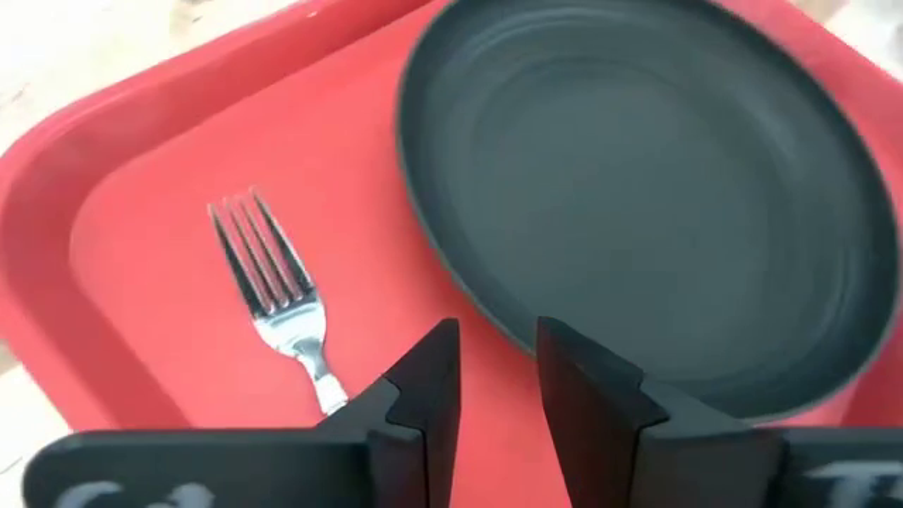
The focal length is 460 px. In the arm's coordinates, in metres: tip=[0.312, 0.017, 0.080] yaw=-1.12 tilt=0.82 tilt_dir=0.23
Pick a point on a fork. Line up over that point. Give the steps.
Fork: at (270, 275)
Spot straight below the gripper: (436, 393)
Gap right in the image ≈ -0.072 m
Gap up in the image ≈ 0.046 m
Image right, in the arm's axes = (cos(yaw), sin(yaw)) = (cos(-1.12), sin(-1.12)) = (0.436, -0.900)
Image up, in the arm's axes = (-sin(yaw), cos(yaw)) = (0.900, 0.436)
Move = gap right × image right + gap up × image up = -0.072 × (0.436, -0.900) + 0.046 × (0.900, 0.436) = (0.010, 0.085) m
New position = tip + move = (0.312, 0.017) + (0.010, 0.085) = (0.322, 0.102) m
Distance to move = √(0.010² + 0.085²) = 0.086 m
Lined up to begin with (within 0.02 m)? 0.086 ≥ 0.02, so no
